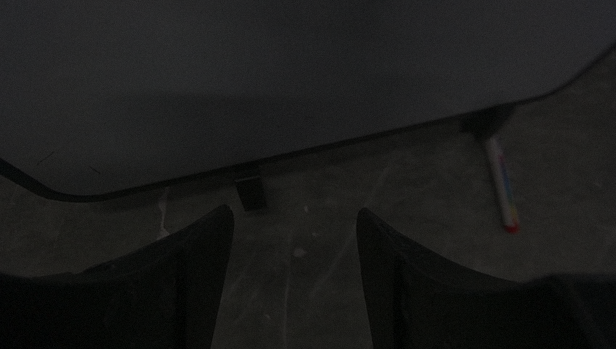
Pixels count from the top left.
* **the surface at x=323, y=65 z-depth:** 118 mm
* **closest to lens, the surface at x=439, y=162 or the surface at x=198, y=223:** the surface at x=198, y=223
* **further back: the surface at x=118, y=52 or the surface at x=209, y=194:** the surface at x=209, y=194
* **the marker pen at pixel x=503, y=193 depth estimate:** 234 mm
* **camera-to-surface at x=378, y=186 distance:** 212 mm
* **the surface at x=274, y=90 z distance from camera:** 122 mm
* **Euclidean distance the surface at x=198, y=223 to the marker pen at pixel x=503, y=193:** 222 mm
